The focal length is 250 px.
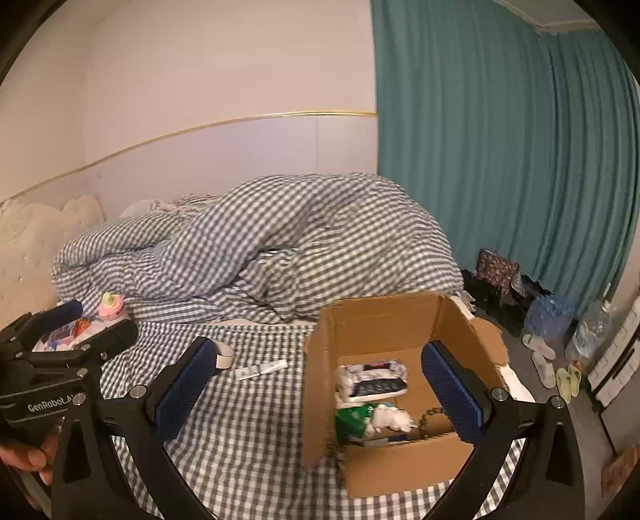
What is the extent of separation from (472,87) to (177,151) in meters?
1.89

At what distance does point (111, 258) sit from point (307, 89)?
3.930 feet

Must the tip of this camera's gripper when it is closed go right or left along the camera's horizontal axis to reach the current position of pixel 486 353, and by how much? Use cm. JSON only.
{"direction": "right", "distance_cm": 24.6}

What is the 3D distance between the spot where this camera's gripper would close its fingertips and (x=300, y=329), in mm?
475

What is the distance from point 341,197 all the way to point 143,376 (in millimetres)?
671

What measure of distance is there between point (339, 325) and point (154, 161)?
4.941ft

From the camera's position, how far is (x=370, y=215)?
0.59 meters

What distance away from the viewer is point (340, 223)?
607 millimetres

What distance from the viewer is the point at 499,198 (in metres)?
1.44

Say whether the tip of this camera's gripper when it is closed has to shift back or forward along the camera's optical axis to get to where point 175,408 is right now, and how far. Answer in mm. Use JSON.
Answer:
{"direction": "back", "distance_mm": 62}

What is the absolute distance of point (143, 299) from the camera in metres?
0.59

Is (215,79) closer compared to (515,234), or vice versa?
(215,79)

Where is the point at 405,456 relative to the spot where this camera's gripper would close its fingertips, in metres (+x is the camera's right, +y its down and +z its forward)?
(0.092, 0.167, 0.070)

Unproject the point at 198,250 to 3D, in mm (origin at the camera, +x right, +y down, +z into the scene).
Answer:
(-290, -44, 539)

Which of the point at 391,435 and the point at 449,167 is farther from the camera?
the point at 449,167

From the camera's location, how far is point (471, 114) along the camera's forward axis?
113.8 centimetres

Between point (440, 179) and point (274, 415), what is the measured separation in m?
1.54

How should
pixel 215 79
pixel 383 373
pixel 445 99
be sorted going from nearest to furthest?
1. pixel 383 373
2. pixel 215 79
3. pixel 445 99

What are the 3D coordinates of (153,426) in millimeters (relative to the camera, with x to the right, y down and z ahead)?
(-52, 49, 52)

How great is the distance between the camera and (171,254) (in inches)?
21.09

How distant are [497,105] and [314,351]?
1.87 meters

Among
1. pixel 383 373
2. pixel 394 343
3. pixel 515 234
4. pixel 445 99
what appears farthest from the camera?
pixel 515 234

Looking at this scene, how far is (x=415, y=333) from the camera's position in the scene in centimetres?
48.1

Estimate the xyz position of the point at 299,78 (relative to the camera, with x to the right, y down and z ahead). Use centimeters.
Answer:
(-11.0, -101.2, 103.0)

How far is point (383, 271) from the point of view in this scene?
575 millimetres

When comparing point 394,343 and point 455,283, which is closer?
point 394,343

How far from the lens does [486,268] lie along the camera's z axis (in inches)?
63.40
